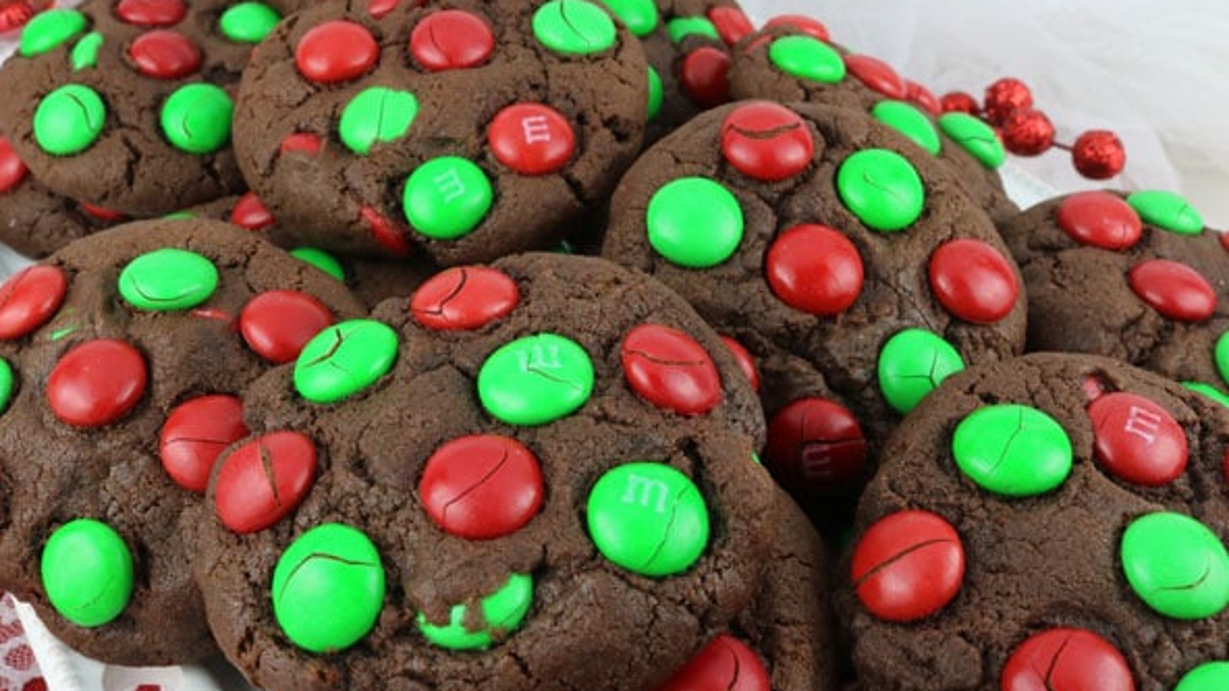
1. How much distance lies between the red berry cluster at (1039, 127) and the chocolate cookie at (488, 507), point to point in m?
approx. 0.166 m
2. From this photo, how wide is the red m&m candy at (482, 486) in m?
approx. 0.013 m
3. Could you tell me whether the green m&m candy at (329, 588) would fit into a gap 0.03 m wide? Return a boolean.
true
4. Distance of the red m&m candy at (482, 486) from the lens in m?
approx. 0.210 m
